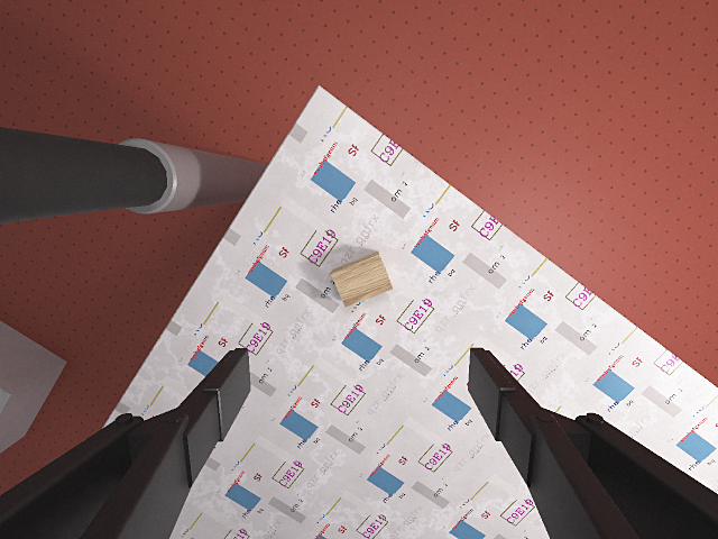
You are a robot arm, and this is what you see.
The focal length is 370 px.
- Let me know the depth of the block at 361,279. Roughly is fine. Write numbers in words.
- forty-six centimetres
- What's the camera's distance to pixel 633,293? Roughly is fine. Write numbers in words.
- one hundred twelve centimetres
- Which is farther from the spot the photo was taken from, pixel 416,6 or pixel 14,318?
- pixel 14,318
- What is the depth value of pixel 90,291? Roughly is fine. Write numbers in words.
- one hundred eighteen centimetres
- how far away is pixel 462,211 from the camera in this shot
Roughly is fine. Write numbers in words.
- forty-seven centimetres
- how far apart the block at 361,279 and pixel 298,480
Roughly is fine. Write numbers in words.
- thirty-four centimetres
- I need to know which is nearer the camera, pixel 298,480 or pixel 681,355.
- pixel 298,480
- Judging from the image, how far is pixel 681,355 from pixel 633,293? Roughly is fine. Write numbers in words.
- twenty-seven centimetres
